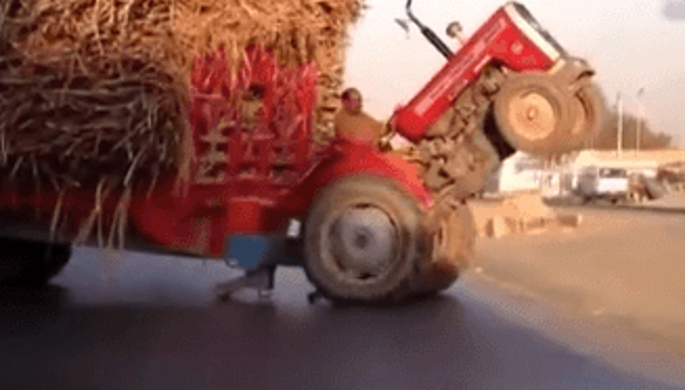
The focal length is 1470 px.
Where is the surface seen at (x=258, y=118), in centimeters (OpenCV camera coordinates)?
(-62, -56, 1080)

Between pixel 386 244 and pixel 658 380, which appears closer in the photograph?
pixel 658 380

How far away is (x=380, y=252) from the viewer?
36.0 feet

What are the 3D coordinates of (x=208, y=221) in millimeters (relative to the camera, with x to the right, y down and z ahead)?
(-952, 186, 10448)

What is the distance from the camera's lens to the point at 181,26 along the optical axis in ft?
31.4

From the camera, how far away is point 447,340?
951 cm

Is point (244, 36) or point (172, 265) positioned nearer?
point (244, 36)

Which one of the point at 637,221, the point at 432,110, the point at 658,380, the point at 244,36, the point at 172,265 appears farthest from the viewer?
the point at 637,221

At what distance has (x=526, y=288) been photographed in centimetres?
1497

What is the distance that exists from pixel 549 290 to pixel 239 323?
18.1 ft

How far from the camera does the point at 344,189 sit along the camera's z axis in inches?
431

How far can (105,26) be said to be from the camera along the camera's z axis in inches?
371

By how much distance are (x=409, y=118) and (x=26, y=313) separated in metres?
3.55

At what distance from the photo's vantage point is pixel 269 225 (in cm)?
1066

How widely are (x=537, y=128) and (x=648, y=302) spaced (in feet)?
9.56

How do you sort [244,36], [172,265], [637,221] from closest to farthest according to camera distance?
[244,36], [172,265], [637,221]

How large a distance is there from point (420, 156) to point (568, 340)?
255cm

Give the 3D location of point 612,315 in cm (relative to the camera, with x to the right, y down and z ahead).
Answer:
(232, 103, 1270)

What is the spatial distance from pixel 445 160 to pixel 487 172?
0.37 metres

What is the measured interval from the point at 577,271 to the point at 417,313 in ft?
21.6

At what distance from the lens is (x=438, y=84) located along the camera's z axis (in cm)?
1214

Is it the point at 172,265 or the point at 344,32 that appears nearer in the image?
the point at 344,32

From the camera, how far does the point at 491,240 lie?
22.8 meters
